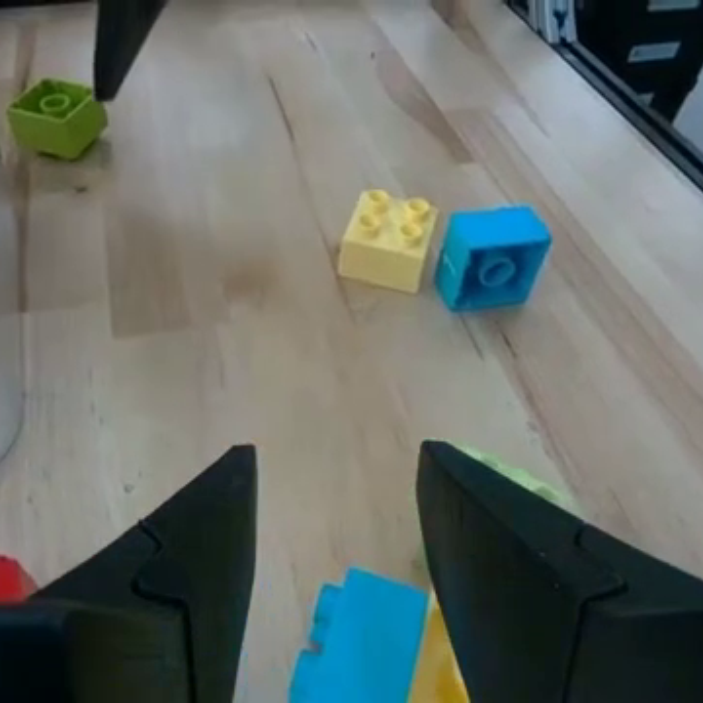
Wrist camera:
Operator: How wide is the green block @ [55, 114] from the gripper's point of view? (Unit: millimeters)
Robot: 42
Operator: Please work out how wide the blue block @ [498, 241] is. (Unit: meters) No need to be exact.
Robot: 0.04
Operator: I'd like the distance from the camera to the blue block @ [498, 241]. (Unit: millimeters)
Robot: 220
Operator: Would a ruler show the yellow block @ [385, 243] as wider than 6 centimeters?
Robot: No.
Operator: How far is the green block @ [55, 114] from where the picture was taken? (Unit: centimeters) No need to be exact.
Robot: 29
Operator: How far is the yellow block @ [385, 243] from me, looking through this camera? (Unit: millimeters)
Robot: 237
